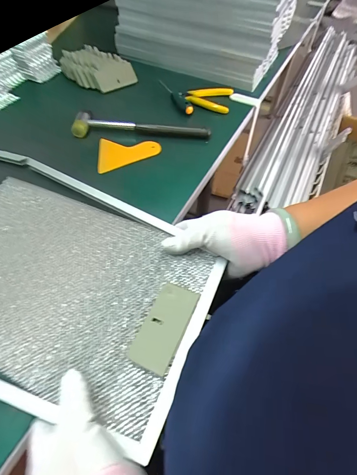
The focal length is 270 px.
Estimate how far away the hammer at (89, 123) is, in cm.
48.4
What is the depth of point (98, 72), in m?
0.566
